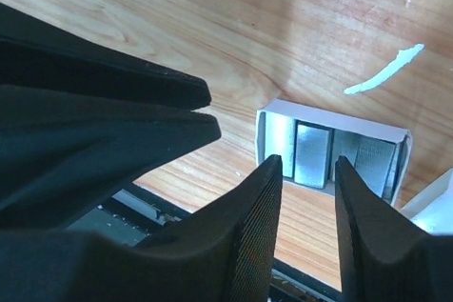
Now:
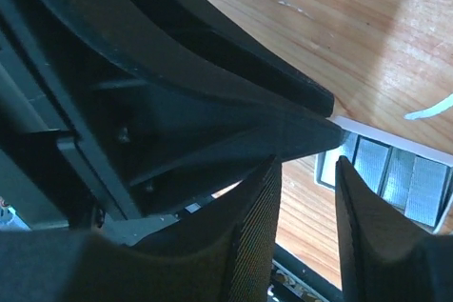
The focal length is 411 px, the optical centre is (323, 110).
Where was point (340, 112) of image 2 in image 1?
[276, 95]
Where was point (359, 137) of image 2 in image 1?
[296, 122]
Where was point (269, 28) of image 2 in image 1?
[185, 9]
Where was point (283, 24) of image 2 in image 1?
[199, 3]
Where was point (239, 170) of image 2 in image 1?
moved
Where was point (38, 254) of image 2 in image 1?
on the gripper
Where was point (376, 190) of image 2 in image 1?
[323, 173]
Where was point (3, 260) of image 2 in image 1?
on the gripper
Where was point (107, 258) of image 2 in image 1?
on the gripper
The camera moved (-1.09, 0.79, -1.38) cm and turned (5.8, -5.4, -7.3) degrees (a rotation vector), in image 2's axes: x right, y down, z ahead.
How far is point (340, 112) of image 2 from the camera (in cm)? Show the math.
Same point in image 1: (276, 95)
Lens distortion: small
Without the rotation = (276, 95) rotated by (-5.8, 5.4, 7.3) degrees = (314, 133)
Disparity in x = 314 - 340 = -26 px
Pixels from centre = 314 - 323 = -9 px
Depth = (focal length * move right - pixels from centre * move ahead) / disparity = (411 * (-1.09) - (-9) * (-1.38)) / (-26) = (-447.99 - 12.42) / (-26) = -460.41 / (-26) = 17.7 cm
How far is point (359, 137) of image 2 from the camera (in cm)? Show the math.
Same point in image 1: (296, 122)
Lens distortion: small
Without the rotation = (296, 122) rotated by (-5.8, 5.4, 7.3) degrees = (331, 163)
Disparity in x = 331 - 359 = -28 px
Pixels from centre = 331 - 323 = 8 px
Depth = (focal length * move right - pixels from centre * move ahead) / disparity = (411 * (-1.09) - 8 * (-1.38)) / (-28) = (-447.99 - (-11.04)) / (-28) = -436.95 / (-28) = 15.6 cm
